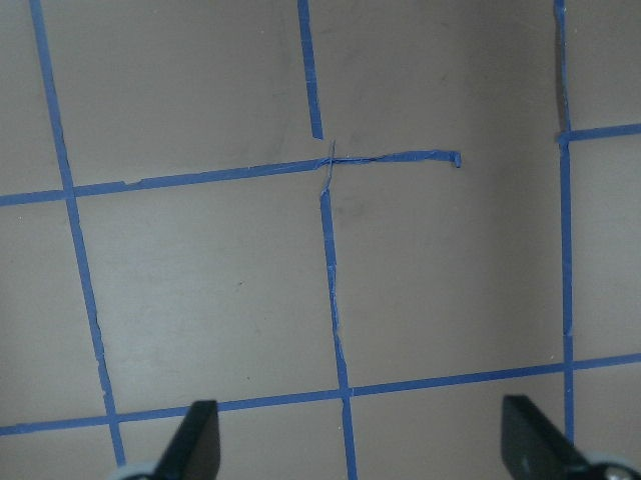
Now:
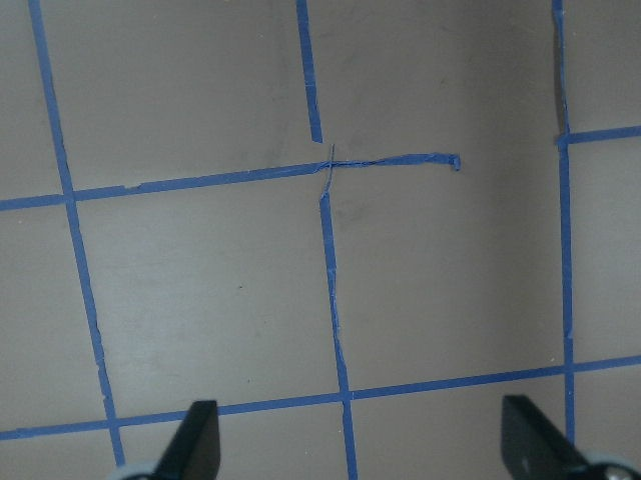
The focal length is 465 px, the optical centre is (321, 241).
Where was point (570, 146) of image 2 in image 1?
[571, 143]
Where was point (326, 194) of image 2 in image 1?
[326, 191]
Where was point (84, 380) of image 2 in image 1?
[84, 376]
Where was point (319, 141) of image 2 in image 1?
[320, 137]
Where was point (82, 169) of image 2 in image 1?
[82, 165]
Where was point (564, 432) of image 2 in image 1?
[563, 432]
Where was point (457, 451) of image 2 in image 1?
[456, 448]
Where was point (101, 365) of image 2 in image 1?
[101, 361]
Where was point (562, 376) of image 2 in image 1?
[561, 374]
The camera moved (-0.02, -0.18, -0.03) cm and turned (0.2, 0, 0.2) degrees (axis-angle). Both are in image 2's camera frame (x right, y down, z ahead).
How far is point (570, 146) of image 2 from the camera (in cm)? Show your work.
In image 1: (571, 143)
Lens distortion: small
Without the rotation = (571, 143) rotated by (-0.2, 0, -0.2) degrees = (570, 144)
Parallax in y = 144 - 146 = -2 px, too small to triangulate
Estimated depth ≈ 45.1 cm
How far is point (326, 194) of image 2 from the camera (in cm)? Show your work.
In image 1: (326, 191)
Lens distortion: small
Without the rotation = (326, 191) rotated by (-0.2, 0, -0.2) degrees = (326, 193)
Parallax in y = 193 - 194 = -1 px, too small to triangulate
Estimated depth ≈ 45.2 cm
